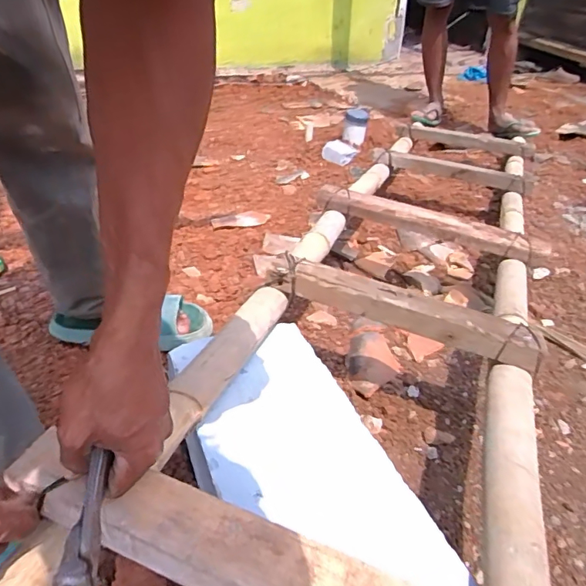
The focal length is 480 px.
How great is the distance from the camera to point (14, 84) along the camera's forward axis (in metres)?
0.50

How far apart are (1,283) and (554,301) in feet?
4.12

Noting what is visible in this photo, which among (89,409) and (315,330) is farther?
(315,330)

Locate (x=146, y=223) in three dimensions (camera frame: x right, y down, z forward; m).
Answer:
(-0.093, -0.044, 0.305)

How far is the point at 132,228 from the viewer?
0.31 m

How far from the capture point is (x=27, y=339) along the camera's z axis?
2.898 feet

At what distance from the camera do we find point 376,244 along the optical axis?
1.29 m

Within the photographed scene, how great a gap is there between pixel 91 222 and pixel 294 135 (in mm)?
1448

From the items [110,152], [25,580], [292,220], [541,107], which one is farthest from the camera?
[541,107]

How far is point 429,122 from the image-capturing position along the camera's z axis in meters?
2.07

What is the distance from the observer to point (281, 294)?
73.3cm

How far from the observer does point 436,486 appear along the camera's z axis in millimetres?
710

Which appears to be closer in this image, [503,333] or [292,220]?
[503,333]

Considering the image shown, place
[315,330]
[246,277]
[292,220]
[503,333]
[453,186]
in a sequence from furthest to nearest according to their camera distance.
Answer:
1. [453,186]
2. [292,220]
3. [246,277]
4. [315,330]
5. [503,333]

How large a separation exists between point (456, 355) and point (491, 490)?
1.602ft

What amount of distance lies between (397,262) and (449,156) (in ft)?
2.74

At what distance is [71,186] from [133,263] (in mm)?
398

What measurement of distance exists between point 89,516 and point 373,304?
465 millimetres

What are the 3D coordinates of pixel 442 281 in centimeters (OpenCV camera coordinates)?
(36.1, -2.9, 116.2)

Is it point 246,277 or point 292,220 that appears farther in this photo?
point 292,220

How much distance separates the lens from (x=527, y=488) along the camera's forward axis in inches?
19.02

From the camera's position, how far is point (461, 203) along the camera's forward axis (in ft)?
5.06

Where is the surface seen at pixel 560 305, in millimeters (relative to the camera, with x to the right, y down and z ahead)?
(625, 30, 1123)
